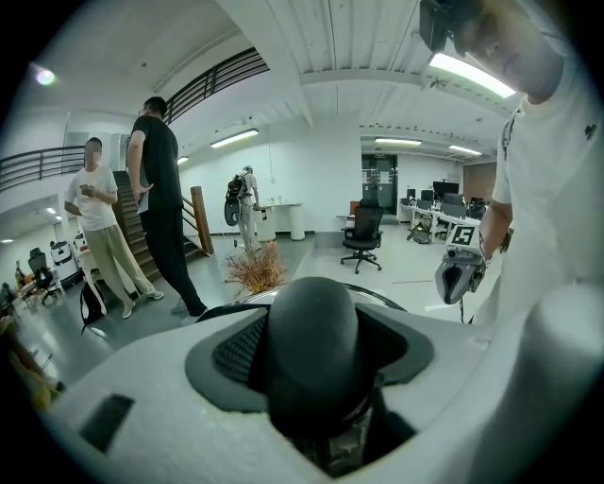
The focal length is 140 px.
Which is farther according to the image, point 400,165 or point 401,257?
point 400,165

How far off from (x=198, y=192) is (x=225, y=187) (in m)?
1.285

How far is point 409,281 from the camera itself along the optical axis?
1.707 meters

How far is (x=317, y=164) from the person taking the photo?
2758 millimetres

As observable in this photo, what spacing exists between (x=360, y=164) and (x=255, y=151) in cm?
235.1

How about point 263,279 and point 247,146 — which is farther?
point 247,146

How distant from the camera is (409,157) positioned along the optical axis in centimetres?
407.0

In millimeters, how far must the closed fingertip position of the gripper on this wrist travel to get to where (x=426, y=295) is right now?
2040

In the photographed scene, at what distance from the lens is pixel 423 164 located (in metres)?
3.997

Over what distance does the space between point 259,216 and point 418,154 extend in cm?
557.1

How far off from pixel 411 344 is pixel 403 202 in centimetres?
580.3

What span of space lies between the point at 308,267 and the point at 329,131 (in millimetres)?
2711

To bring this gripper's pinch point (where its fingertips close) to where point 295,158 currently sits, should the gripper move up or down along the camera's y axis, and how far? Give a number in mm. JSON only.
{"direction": "up", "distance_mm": 1803}

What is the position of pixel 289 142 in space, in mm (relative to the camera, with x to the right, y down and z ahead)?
(-375, -2108, 2701)

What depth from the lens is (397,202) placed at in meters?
4.798

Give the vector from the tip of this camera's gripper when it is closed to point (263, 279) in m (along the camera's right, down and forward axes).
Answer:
(-0.152, 0.078, 0.347)

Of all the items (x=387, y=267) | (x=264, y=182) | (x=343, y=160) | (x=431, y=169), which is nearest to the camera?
(x=387, y=267)

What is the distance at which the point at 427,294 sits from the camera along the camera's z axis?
4.586 ft

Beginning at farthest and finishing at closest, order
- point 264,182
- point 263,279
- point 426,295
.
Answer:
1. point 264,182
2. point 426,295
3. point 263,279

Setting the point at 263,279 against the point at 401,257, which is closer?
the point at 263,279

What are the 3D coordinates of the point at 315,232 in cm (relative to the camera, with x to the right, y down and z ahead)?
(20.5, -18.8, 323.6)

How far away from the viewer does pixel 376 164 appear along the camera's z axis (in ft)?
15.368

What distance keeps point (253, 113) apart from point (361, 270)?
3446 mm

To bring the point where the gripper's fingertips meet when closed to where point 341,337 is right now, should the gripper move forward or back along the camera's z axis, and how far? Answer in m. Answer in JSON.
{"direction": "back", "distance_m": 0.030}

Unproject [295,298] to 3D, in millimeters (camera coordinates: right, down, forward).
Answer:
(-8, 43, 101)

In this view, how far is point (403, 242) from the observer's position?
10.038 ft

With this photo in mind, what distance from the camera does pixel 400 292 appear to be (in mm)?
1536
